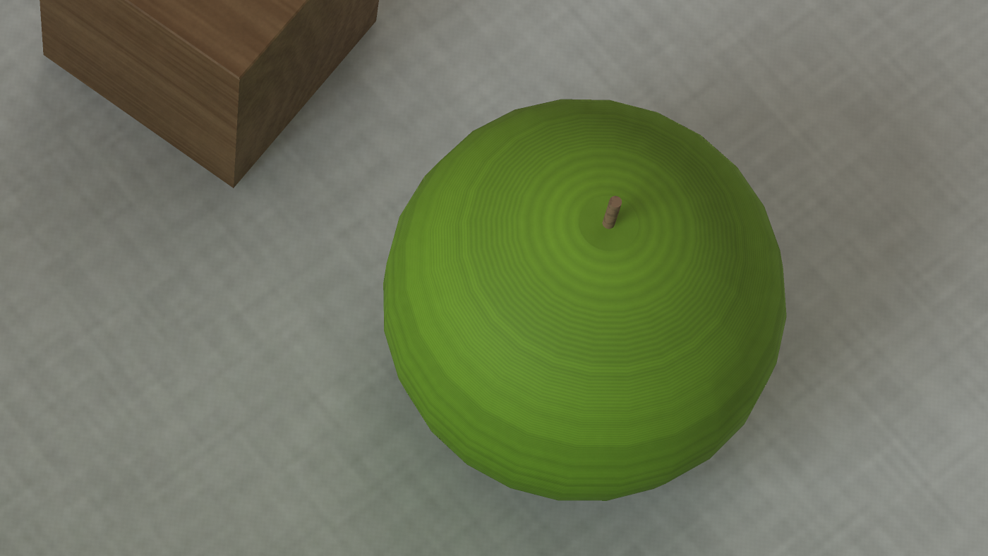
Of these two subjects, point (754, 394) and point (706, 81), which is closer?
point (754, 394)

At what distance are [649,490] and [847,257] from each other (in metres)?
0.086

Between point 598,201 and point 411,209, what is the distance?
44 mm

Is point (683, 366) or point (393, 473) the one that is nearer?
point (683, 366)

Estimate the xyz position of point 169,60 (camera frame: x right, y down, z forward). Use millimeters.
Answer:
(-69, -46, 670)

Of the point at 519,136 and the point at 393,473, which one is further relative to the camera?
the point at 393,473

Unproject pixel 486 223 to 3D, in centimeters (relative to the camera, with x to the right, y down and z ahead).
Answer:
(-0.1, -1.1, 62.7)

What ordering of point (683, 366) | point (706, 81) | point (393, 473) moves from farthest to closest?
point (706, 81) → point (393, 473) → point (683, 366)

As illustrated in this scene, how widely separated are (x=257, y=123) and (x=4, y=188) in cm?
6.0

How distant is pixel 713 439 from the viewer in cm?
64.2

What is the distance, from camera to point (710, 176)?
0.638 m

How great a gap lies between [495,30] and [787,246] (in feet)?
0.277

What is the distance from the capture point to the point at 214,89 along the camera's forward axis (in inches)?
26.24

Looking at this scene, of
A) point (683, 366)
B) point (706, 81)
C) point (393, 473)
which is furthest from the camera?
point (706, 81)

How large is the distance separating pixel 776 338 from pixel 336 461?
0.335ft

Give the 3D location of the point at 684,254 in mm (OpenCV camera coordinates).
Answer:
(38, -5, 625)

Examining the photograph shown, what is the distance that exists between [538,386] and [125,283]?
11.6 cm

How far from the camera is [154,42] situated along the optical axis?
0.667 metres

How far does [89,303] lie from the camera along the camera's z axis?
690 millimetres

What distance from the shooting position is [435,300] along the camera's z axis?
0.631 metres

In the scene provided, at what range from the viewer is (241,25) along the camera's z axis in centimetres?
66.0

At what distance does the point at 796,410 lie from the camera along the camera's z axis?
69.6cm

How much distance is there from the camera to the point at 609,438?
2.060 ft
